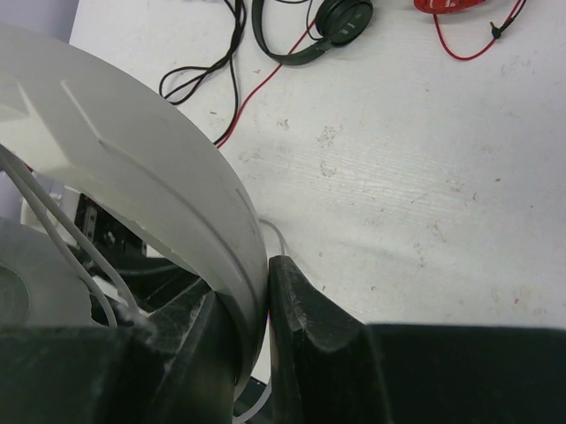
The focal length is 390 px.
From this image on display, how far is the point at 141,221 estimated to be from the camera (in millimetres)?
78

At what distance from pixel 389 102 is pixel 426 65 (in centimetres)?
5.9

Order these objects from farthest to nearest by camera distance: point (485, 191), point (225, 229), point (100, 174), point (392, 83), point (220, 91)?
point (220, 91)
point (392, 83)
point (485, 191)
point (225, 229)
point (100, 174)

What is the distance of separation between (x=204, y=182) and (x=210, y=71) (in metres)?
0.552

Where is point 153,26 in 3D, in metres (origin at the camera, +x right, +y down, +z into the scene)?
(-0.226, -0.325, 0.653)

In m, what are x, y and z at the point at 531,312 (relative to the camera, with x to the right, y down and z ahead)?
(0.259, 0.105, 0.413)

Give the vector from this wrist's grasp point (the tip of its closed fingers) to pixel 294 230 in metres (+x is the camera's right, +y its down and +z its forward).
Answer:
(0.026, 0.008, 0.376)

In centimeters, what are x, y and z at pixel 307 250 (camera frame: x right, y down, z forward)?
(3.2, 5.1, 51.5)

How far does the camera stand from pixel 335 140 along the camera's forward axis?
1.672ft

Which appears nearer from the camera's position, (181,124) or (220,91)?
(181,124)

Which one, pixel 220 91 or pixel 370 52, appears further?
pixel 220 91

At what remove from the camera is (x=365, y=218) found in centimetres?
48.7

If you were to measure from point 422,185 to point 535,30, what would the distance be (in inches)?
7.96

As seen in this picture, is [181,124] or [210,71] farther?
[210,71]

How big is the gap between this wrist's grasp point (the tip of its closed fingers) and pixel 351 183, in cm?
36.7

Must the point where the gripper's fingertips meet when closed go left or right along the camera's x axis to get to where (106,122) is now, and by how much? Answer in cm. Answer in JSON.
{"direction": "left", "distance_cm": 2.5}

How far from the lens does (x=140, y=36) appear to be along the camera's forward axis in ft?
2.178

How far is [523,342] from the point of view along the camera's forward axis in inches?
1.32

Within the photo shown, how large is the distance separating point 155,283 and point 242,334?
272 millimetres

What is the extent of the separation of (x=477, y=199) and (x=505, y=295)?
4.24 inches

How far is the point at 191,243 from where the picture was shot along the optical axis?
84 millimetres

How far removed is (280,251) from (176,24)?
16.63 inches

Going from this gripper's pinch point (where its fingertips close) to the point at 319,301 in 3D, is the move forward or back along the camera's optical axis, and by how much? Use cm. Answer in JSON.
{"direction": "back", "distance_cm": 5.6}

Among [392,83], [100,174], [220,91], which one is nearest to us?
[100,174]

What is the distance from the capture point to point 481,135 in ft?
1.453

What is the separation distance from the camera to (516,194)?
42.5 centimetres

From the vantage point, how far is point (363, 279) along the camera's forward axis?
0.483 metres
